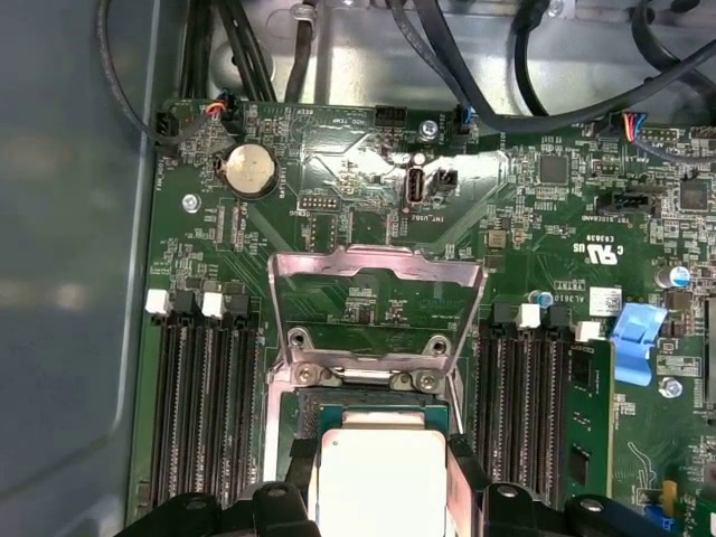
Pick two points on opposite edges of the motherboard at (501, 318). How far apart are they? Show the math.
Physical span ≈ 21.7 cm
Edge pixels: (147, 310), (709, 324)
Span in the image = √((709 − 147)² + (324 − 310)²) = 562 px
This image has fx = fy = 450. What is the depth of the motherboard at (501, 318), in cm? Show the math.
Depth = focal length × physical span / span in the image = 450 × 21.7 / 562 = 17.4 cm
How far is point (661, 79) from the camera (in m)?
0.168
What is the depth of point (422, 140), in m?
0.181
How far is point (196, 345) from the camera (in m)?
0.171
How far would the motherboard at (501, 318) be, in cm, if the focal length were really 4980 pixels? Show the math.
Depth = focal length × physical span / span in the image = 4980 × 21.7 / 562 = 192.3 cm
